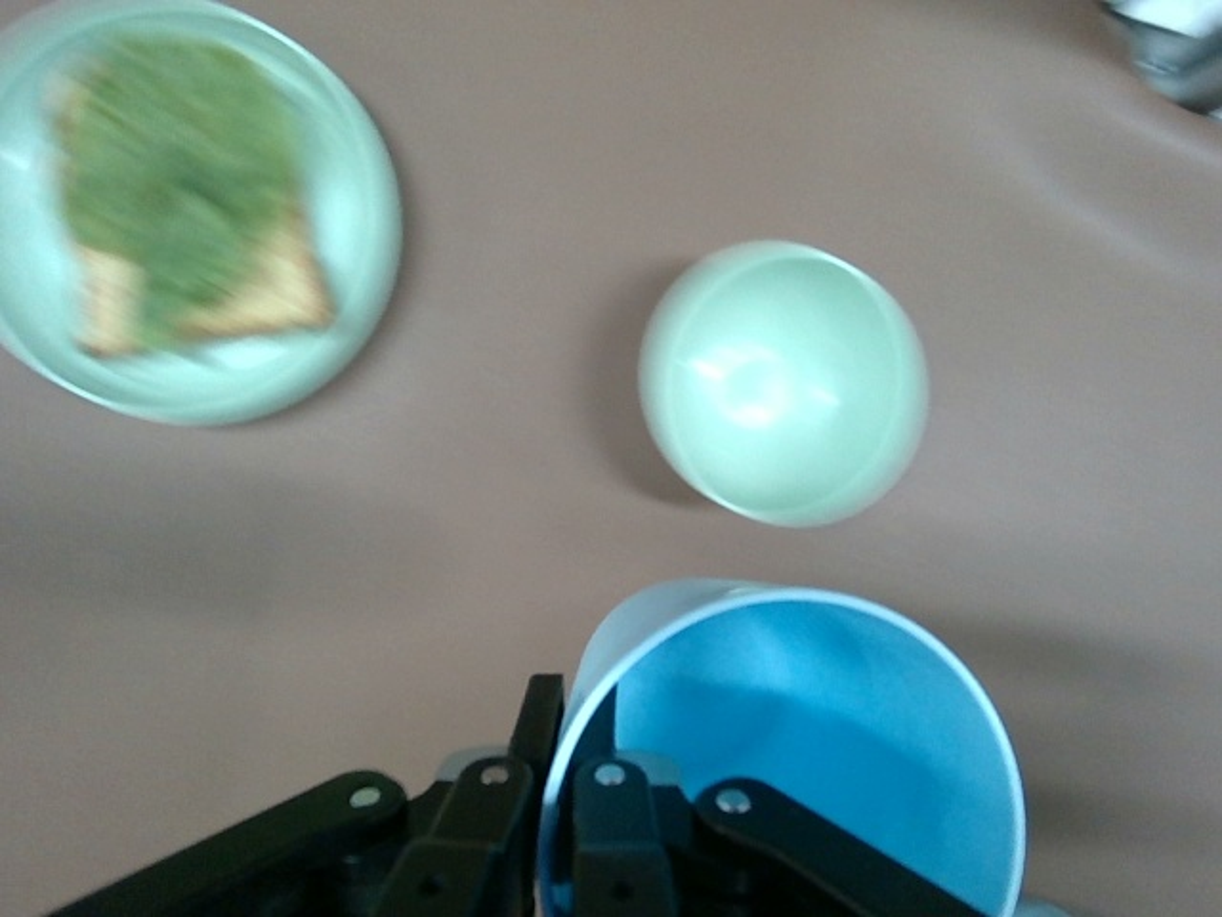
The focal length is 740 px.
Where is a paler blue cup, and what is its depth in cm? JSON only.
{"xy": [812, 692], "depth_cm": 17.8}
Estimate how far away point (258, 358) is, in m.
0.377
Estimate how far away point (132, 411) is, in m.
0.351
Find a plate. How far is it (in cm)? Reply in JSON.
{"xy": [239, 381], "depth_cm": 37.2}
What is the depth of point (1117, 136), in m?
0.438
